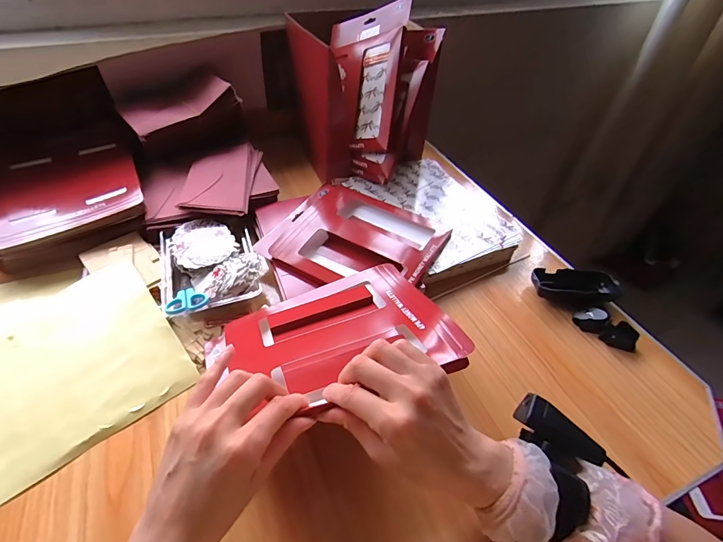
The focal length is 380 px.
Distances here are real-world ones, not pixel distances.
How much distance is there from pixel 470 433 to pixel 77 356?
16.57 inches

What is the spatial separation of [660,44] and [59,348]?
145.8 centimetres

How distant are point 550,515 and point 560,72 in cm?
137.4

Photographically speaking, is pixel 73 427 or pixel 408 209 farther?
pixel 408 209

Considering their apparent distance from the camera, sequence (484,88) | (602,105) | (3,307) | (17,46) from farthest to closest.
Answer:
(484,88) → (602,105) → (17,46) → (3,307)

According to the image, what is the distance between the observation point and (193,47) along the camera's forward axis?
0.651 m

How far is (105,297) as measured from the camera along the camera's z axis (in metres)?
0.480

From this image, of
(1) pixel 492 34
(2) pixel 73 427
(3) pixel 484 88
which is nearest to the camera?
(2) pixel 73 427

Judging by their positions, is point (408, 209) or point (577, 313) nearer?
point (577, 313)

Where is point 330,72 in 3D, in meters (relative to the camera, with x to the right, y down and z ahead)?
(-0.048, -0.303, 0.565)

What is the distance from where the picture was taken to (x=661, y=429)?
0.421 metres

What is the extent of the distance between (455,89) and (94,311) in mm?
1656

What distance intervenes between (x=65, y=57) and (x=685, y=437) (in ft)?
3.307

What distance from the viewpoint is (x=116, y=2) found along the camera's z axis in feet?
2.053

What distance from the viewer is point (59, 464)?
0.368 metres

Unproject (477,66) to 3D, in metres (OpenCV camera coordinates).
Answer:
(0.468, -0.829, 1.520)

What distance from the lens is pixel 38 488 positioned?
1.160 feet

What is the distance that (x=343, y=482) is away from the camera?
1.216ft

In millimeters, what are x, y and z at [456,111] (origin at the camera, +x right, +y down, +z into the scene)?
(435, -734, 1730)

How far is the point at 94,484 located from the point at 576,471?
1.435 feet

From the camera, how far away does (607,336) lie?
1.624 ft

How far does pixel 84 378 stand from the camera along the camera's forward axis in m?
0.402

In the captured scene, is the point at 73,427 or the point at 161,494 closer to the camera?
the point at 161,494
